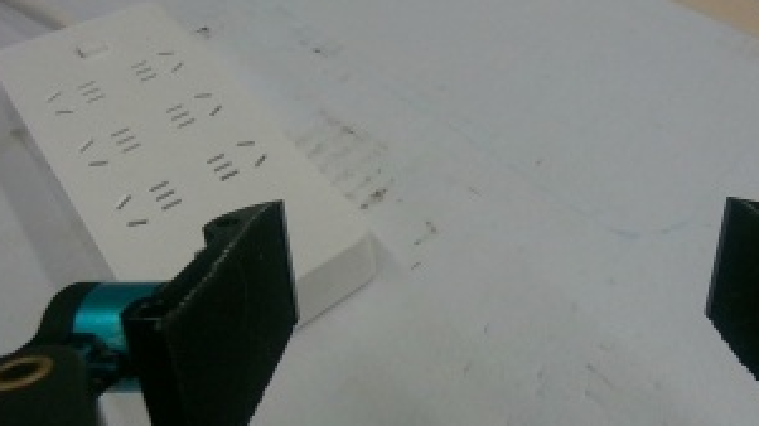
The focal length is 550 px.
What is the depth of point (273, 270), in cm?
10.1
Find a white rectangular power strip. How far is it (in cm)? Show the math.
Location: (162, 137)
Edge pixels: (99, 245), (251, 101)
Apparent size = √((251 − 99)² + (245 − 101)²) = 209 px
True size ≈ 9.1 cm
Distance = focal length × true size ÷ apparent size = 550 × 9.1 ÷ 209 = 23.9 cm
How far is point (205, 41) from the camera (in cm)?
33.0
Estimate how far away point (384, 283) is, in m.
0.23
